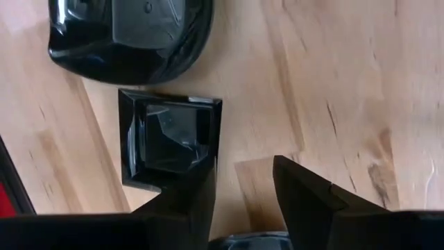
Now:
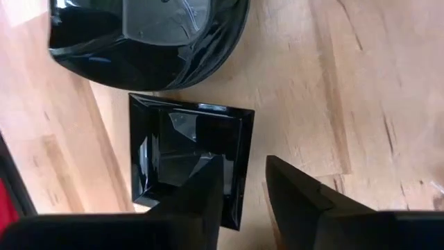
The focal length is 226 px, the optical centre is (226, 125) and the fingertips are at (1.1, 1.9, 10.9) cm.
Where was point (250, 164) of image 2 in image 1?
[221, 146]
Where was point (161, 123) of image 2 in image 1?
[146, 115]
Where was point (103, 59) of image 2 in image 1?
[97, 59]
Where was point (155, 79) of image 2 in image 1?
[140, 76]
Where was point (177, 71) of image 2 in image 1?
[158, 69]
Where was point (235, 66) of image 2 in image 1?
[207, 64]
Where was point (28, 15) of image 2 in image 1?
[25, 26]
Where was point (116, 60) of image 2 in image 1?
[108, 60]
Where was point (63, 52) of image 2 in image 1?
[63, 54]
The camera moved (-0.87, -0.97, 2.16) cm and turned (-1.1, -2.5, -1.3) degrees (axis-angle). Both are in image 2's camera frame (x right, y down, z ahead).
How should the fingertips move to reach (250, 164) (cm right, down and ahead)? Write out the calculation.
In image 1: (221, 146)
Lens distortion: small
Corrected for the turn = (221, 146) rotated by (1.1, 2.5, 1.3) degrees = (230, 142)
Shift in y = 142 - 164 = -22 px
Pixels from centre = 142 - 125 = 17 px
Depth = (focal length * move down - pixels from centre * move ahead) / shift = (226 * (-0.97) - 17 * 2.16) / (-22) = (-219.22 - 36.72) / (-22) = -255.94 / (-22) = 11.6 cm
Right of the camera = (x - centre x) * depth / focal length = (250 - 226) * 11.6 / 226 = 1.2 cm
Down from the camera = (y - centre y) * depth / focal length = (164 - 125) * 11.6 / 226 = 2.0 cm
From the fingertips = (right, down, depth) - fingertips = (1.2, 2.0, 11.6) - (1.1, 1.9, 10.9) = (0.1, 0.1, 0.7) cm
Between the fingers? maybe
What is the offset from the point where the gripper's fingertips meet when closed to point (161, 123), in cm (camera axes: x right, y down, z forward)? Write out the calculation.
In image 1: (146, 115)
Lens distortion: small
Corrected for the turn = (146, 115) rotated by (1.1, 2.5, 1.3) degrees = (157, 109)
Shift in y = 109 - 123 = -14 px
Pixels from centre = 109 - 125 = -16 px
Depth = (focal length * move down - pixels from centre * move ahead) / shift = (226 * (-0.97) - (-16) * 2.16) / (-14) = (-219.22 - (-34.56)) / (-14) = -184.66 / (-14) = 13.2 cm
Right of the camera = (x - centre x) * depth / focal length = (161 - 226) * 13.2 / 226 = -3.8 cm
Down from the camera = (y - centre y) * depth / focal length = (123 - 125) * 13.2 / 226 = -0.1 cm
From the fingertips = (right, down, depth) - fingertips = (-3.8, -0.1, 13.2) - (1.1, 1.9, 10.9) = (-4.9, -2.0, 2.3) cm
Between the fingers? no
